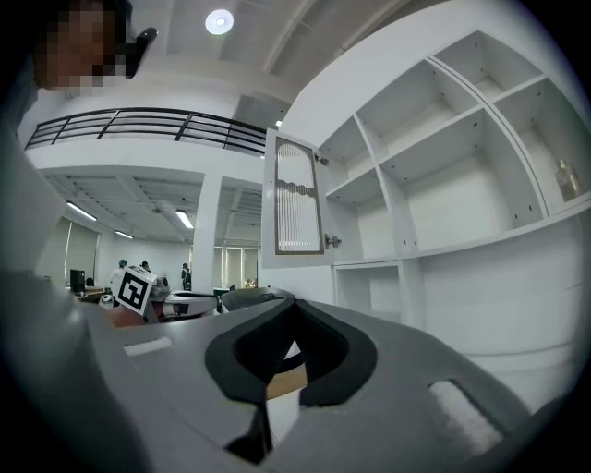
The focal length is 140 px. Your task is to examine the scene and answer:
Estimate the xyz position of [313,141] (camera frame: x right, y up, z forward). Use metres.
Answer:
(0.161, 0.853, 1.159)

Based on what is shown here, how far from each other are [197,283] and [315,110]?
2.090 meters

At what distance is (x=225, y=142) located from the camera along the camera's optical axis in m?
1.791

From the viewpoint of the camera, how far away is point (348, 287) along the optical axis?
1.872ft

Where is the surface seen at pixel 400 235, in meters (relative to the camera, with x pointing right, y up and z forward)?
(0.312, -0.005, 0.363)

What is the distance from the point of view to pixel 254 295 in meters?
0.875

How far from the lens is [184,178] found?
1.424 m

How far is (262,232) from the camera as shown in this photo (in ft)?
1.497

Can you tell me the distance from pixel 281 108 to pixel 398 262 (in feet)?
13.585

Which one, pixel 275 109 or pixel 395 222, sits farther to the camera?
pixel 275 109

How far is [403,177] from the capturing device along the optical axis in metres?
0.463

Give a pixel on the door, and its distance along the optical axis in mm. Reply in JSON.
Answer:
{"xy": [298, 199], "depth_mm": 564}

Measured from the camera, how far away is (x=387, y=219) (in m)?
0.589

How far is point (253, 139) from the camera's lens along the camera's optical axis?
2039 millimetres

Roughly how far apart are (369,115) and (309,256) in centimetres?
68.6

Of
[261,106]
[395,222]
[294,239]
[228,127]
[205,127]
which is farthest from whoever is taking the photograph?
[261,106]

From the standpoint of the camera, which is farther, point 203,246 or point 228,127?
point 228,127

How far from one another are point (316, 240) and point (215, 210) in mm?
1301
